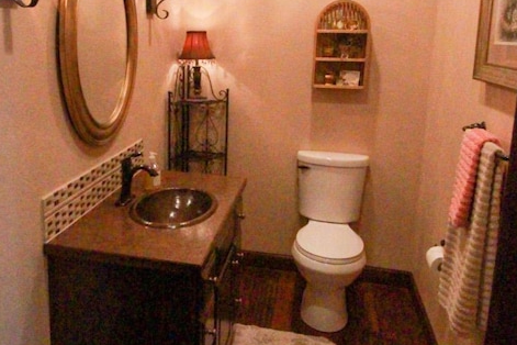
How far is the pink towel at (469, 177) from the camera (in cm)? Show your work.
Edges: (485, 128), (449, 222)
Physical span ≈ 34.7 cm
Span in the image = √((485 − 449)² + (222 − 128)²) = 101 px
Focal length ≈ 450 px
Distance = focal length × physical span ÷ span in the image = 450 × 34.7 ÷ 101 = 154.6 cm
